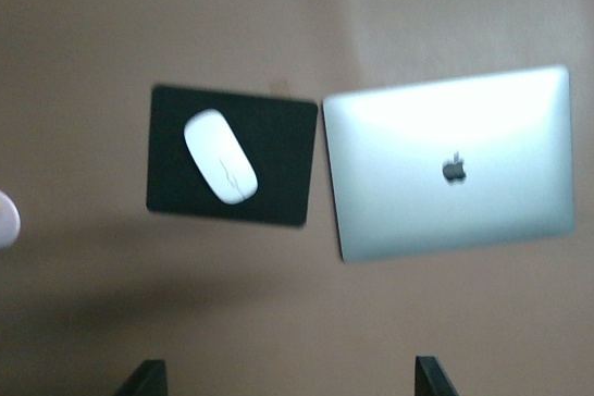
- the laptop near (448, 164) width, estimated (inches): 8.4
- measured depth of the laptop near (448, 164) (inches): 20.8
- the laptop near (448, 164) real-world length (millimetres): 302
